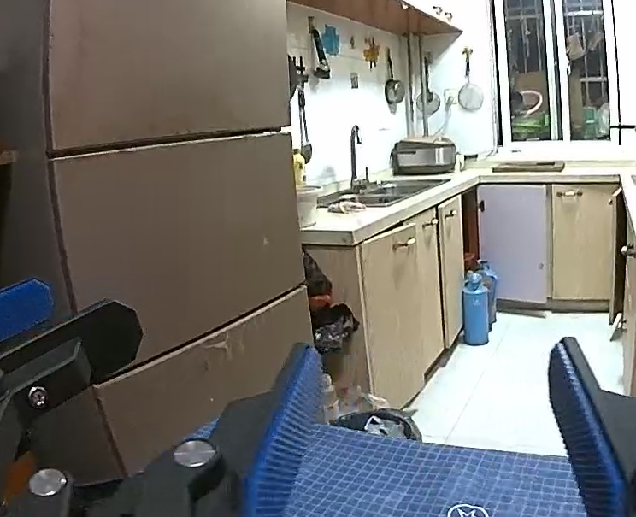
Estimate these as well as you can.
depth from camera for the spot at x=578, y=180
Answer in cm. 247.2
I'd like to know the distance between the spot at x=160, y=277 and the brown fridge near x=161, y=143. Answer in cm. 21.8
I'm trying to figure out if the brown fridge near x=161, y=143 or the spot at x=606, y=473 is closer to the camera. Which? spot at x=606, y=473
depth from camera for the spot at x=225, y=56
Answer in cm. 93.3
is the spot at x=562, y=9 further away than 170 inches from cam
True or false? False.
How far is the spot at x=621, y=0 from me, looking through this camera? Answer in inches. 98.6
